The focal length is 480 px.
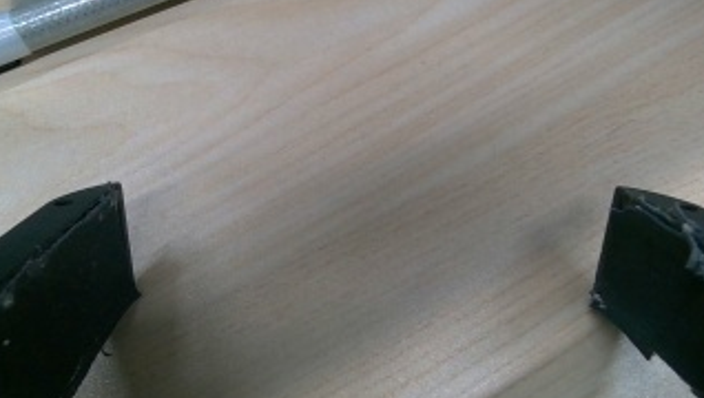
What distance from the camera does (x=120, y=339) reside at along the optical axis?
0.095m

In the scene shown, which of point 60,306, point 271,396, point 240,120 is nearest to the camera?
point 60,306

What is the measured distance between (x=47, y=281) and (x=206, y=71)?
0.073 m

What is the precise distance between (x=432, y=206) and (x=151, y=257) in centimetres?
6.3

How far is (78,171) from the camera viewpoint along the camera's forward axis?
108 millimetres

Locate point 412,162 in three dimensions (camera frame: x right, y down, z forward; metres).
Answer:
(0.014, -0.009, 0.115)

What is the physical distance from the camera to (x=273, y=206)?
10.8 centimetres

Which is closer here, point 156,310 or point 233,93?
point 156,310

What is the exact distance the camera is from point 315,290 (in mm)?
101

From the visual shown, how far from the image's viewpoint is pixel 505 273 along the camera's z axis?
0.106 meters

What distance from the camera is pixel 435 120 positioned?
0.120 m

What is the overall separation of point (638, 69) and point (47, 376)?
0.481ft

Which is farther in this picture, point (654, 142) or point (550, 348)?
point (654, 142)

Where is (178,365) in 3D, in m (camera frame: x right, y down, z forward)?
(-0.034, 0.033, 0.094)

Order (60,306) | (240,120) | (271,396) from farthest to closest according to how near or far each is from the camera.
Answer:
1. (240,120)
2. (271,396)
3. (60,306)

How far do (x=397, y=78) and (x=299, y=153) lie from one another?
33 mm

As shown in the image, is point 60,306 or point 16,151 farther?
point 16,151

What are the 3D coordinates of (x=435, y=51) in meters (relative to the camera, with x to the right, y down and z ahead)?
(0.022, -0.039, 0.128)

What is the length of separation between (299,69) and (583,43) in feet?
0.253

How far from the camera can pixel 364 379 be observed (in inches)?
3.76

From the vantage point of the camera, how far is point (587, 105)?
0.124m

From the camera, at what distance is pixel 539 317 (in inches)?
4.04

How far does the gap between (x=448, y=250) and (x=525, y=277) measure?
0.017 meters
